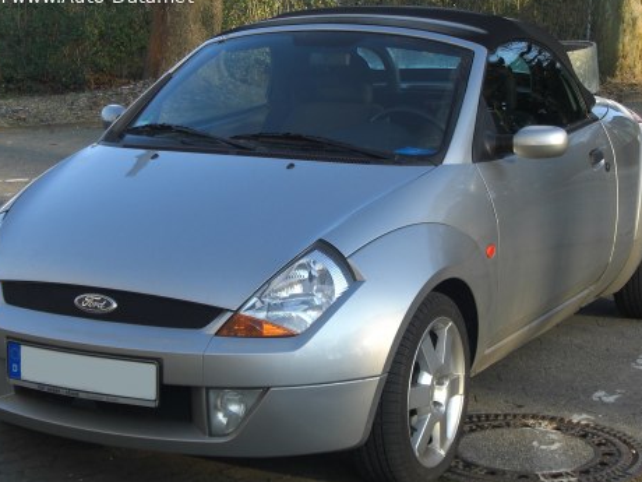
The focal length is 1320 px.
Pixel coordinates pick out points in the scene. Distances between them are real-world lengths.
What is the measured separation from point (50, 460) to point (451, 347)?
1.49m

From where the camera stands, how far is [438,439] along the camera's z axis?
4543 mm

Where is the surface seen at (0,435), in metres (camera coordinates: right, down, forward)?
(-1.21, 0.73, 4.97)

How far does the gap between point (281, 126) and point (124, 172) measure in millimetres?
661

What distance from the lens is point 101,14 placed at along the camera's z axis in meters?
17.7

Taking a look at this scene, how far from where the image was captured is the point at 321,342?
4.04 metres

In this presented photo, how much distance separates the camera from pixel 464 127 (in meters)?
5.08

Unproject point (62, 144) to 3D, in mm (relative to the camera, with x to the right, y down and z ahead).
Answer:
(-2673, -994, 13602)

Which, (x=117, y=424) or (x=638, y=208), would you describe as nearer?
(x=117, y=424)

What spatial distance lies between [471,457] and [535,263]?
0.89m

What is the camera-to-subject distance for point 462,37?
553 centimetres

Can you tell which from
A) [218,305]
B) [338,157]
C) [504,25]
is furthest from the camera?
[504,25]

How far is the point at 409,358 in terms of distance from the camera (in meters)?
4.27

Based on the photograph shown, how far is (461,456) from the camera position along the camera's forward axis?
4.82m

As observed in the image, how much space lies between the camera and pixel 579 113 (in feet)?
20.3

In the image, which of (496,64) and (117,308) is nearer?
(117,308)

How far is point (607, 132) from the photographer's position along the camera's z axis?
6.22m

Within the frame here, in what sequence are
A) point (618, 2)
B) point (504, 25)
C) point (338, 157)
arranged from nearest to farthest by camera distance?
1. point (338, 157)
2. point (504, 25)
3. point (618, 2)

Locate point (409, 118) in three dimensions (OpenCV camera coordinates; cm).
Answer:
(35, -48, 517)

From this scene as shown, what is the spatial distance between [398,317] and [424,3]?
15.1m

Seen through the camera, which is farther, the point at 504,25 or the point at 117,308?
the point at 504,25

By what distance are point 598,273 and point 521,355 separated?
0.56m

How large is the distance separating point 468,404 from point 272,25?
1.91m
